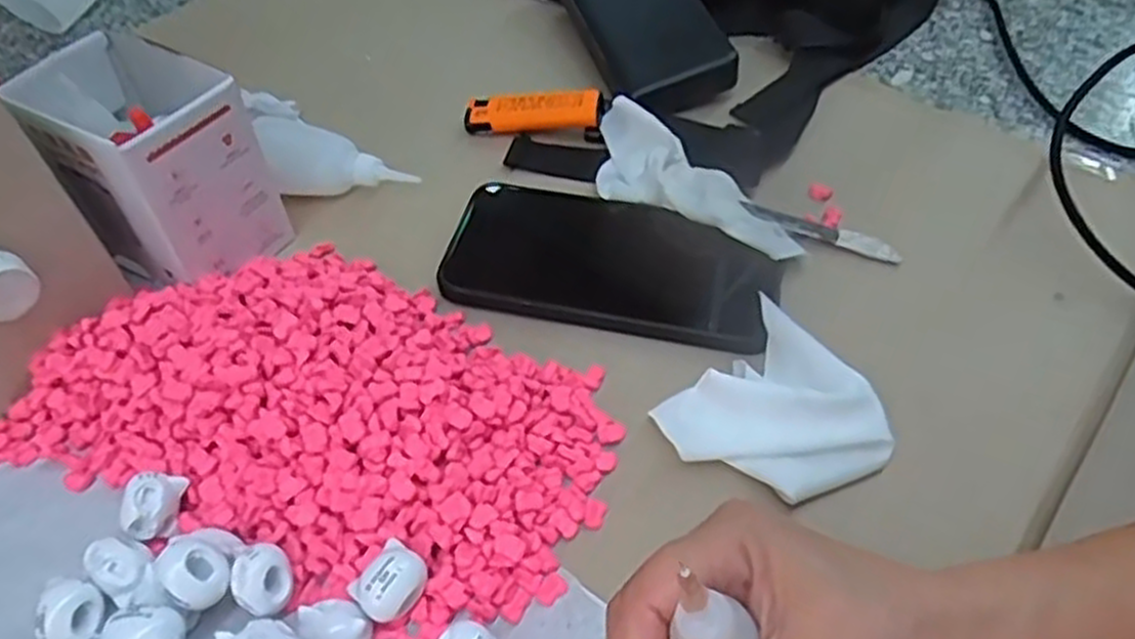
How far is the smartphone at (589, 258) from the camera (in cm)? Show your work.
Edges: (450, 239), (780, 297)
True size across the line of sight ≈ 16.6 cm
Size in pixels = √((780 − 450)² + (297 − 239)²) = 335 px
Focal length ≈ 810 px
Distance from the camera = focal length × true size ÷ size in pixels = 810 × 16.6 ÷ 335 = 40.1 cm
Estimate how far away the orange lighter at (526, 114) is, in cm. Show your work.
Edges: (465, 115), (605, 108)
True size across the line of sight ≈ 8.2 cm
Size in pixels = √((605 − 465)² + (115 − 108)²) = 140 px
Distance from the camera = focal length × true size ÷ size in pixels = 810 × 8.2 ÷ 140 = 47.4 cm
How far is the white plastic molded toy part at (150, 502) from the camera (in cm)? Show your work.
Edges: (122, 529), (189, 480)
True size across the line of sight ≈ 3.2 cm
Size in pixels = √((189 − 122)² + (529 − 480)²) = 83 px
Distance from the camera = focal length × true size ÷ size in pixels = 810 × 3.2 ÷ 83 = 31.2 cm
